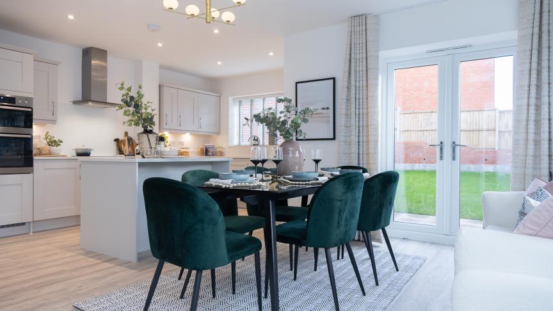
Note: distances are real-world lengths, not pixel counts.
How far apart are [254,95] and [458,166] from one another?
4.18 metres

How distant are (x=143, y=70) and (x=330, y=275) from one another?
5133mm

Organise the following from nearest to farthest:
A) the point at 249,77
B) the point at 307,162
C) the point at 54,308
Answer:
the point at 54,308, the point at 307,162, the point at 249,77

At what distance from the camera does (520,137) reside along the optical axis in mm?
3287

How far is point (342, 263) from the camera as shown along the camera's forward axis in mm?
3174

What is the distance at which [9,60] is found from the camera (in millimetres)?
4230

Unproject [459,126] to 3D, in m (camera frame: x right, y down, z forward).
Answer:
(1.98, -0.31, 3.88)

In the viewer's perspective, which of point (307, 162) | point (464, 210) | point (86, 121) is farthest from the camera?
point (86, 121)

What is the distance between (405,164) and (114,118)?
4.56m

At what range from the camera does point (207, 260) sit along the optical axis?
1748 millimetres

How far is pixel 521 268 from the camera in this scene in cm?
142

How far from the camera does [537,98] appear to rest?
324 cm

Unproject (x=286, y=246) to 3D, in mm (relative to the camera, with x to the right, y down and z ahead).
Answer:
(104, 947, 3758)

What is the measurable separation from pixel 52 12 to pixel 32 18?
406mm

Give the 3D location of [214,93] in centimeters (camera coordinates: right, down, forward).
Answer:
(-128, -126, 736)

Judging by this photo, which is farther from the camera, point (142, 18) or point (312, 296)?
point (142, 18)

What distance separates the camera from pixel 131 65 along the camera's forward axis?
6.11m

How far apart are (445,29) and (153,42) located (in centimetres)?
378

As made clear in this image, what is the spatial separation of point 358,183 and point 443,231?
89.0 inches

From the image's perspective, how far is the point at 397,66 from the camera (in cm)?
427

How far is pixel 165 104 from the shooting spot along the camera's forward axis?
636 cm

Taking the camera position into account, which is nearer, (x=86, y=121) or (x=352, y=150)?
(x=352, y=150)

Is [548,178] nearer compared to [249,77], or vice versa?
[548,178]
